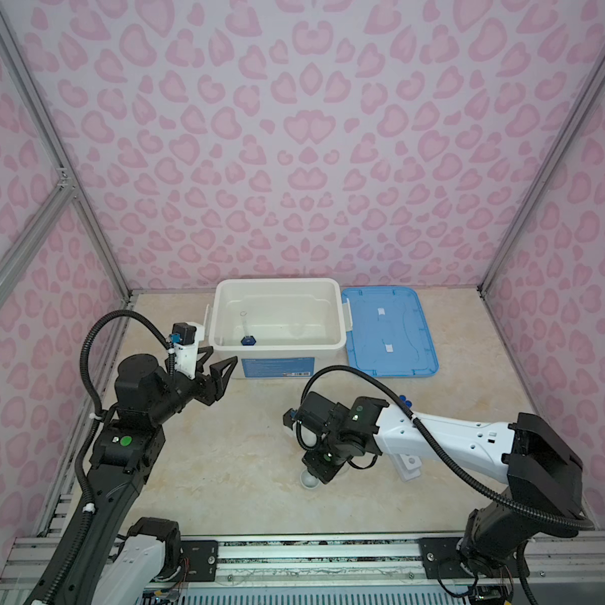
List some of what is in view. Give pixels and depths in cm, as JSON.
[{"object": "blue base graduated cylinder", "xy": [247, 340], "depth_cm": 108.9}, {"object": "aluminium mounting rail", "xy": [275, 565], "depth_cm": 74.9}, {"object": "blue plastic bin lid", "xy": [389, 336], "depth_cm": 110.6}, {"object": "white test tube rack", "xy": [409, 465], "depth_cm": 82.6}, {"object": "white plastic storage bin", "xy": [280, 328], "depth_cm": 112.5}]
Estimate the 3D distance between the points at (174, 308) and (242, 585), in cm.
76.7
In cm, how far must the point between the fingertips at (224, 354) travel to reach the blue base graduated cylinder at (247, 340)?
35.7
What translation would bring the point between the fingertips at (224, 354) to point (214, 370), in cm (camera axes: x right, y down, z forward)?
-0.3, 2.0, -8.6
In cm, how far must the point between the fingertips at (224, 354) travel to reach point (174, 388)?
13.9
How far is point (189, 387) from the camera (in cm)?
63.7
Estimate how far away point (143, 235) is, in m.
1.103
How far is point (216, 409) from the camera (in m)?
0.966
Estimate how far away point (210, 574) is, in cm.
73.1
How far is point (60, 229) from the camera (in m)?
0.941
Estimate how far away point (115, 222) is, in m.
1.069
